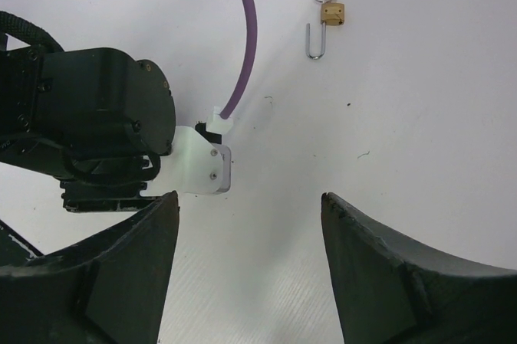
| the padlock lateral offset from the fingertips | Right 10.6 cm. |
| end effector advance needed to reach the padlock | 34.8 cm. |
